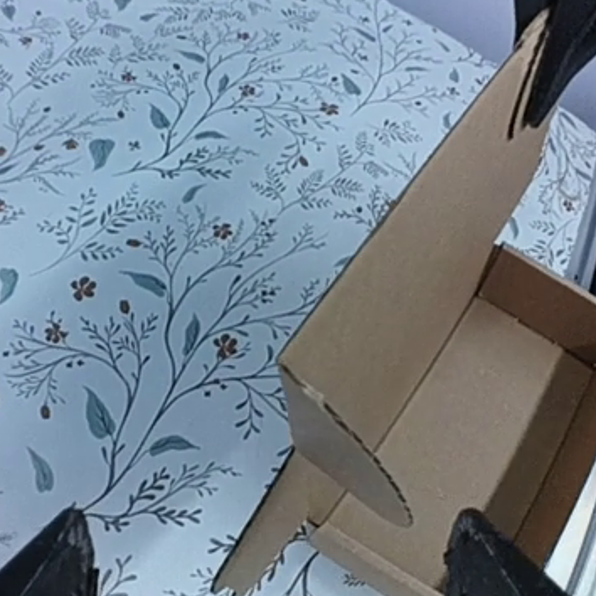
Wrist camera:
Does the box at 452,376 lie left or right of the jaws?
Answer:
Confirmed: right.
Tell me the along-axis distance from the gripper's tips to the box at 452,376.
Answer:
Estimated 18.2 centimetres.
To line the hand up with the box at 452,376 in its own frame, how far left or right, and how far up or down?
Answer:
You'd move 10.0 centimetres to the right and 10.4 centimetres down.
